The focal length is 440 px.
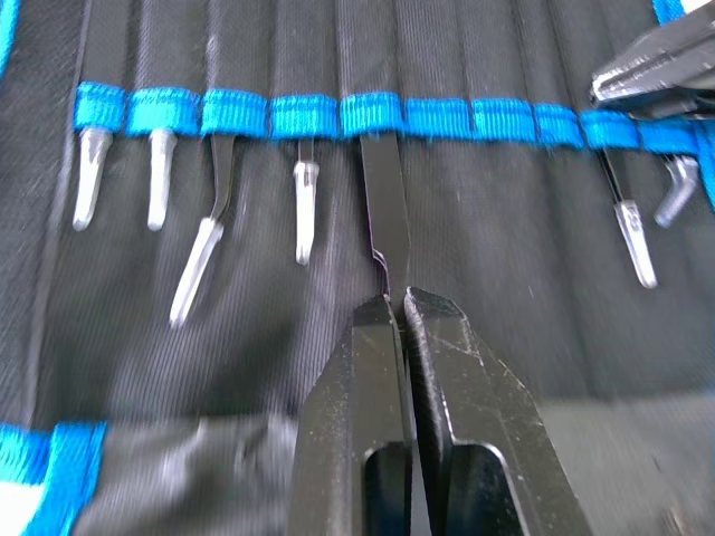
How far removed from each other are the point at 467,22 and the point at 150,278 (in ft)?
0.426

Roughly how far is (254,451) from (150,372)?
0.101ft

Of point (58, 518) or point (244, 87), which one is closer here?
point (58, 518)

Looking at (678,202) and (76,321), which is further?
(678,202)

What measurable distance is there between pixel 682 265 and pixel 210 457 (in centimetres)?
14.8

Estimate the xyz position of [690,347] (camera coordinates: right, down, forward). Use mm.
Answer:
(101, 24, 131)

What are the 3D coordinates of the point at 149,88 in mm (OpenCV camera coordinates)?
(-57, -49, 119)

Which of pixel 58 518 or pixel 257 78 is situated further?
pixel 257 78

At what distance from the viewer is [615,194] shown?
0.460 ft

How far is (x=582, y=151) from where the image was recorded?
14.1 centimetres

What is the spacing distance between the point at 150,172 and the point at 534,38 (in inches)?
5.32

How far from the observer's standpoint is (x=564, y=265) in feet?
0.430

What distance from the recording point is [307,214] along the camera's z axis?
0.392 feet

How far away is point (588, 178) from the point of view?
140mm

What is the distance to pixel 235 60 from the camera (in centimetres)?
12.6

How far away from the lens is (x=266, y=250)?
11.5cm

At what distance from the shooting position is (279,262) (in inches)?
4.51

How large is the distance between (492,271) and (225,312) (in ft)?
0.237

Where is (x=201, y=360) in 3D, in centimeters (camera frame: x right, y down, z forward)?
(-3.7, 2.2, 10.4)

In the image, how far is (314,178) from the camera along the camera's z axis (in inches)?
4.80

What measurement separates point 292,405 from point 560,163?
4.30 inches
